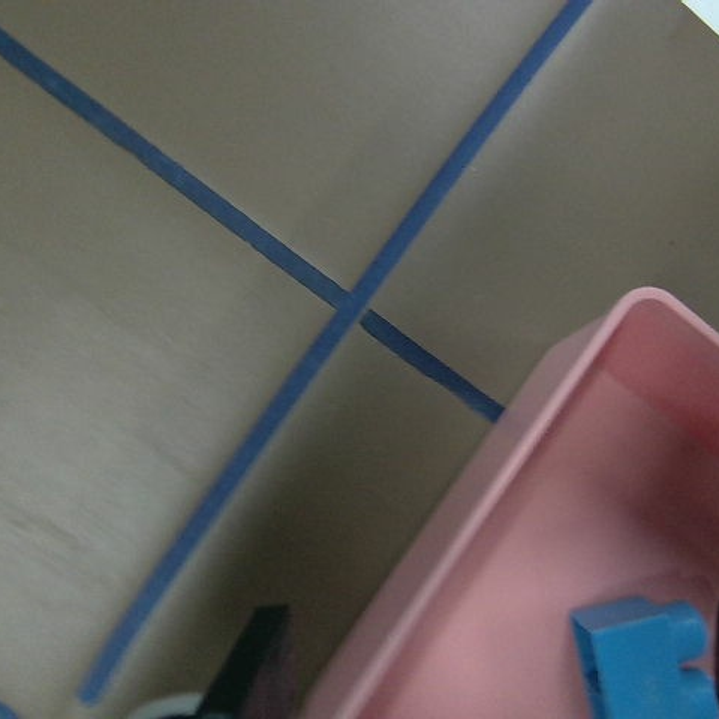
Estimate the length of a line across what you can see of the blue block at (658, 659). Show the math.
True size ≈ 5.5 cm
Edges: (582, 672), (701, 653)
Size in the image = √((701 − 582)² + (672 − 653)²) = 121 px
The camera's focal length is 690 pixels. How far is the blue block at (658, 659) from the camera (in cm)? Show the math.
Depth = focal length × true size ÷ size in the image = 690 × 5.5 ÷ 121 = 31.4 cm
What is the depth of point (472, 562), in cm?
33.6
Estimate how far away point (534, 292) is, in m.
0.347
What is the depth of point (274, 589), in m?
0.323
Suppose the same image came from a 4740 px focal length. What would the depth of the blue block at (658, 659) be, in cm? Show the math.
Depth = focal length × true size ÷ size in the image = 4740 × 5.5 ÷ 121 = 215.5 cm
